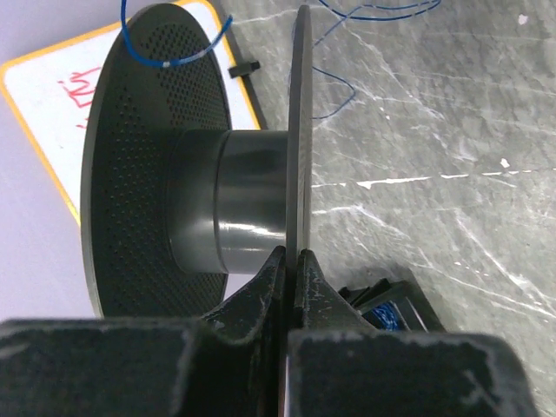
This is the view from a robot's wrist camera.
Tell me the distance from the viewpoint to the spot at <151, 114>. 15.8 cm
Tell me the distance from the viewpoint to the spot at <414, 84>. 34.0 cm
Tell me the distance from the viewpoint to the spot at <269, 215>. 16.6 cm
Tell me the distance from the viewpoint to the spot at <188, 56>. 19.0 cm
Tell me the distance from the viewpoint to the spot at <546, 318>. 33.7 cm
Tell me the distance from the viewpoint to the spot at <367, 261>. 50.4 cm
